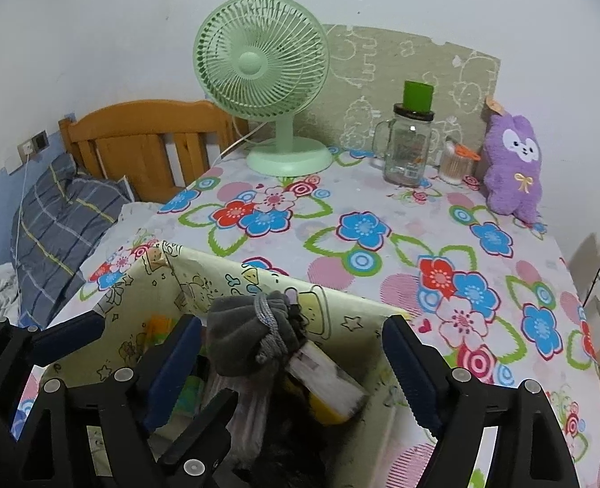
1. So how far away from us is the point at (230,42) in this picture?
30.9 centimeters.
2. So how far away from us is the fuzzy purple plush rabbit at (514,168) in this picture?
37.6 centimeters.
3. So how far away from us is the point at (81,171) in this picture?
88.6 centimeters.
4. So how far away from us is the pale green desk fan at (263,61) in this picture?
32.2 centimeters.
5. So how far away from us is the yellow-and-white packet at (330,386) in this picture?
13.6 centimeters.
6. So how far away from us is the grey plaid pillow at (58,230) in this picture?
64.1 centimeters.
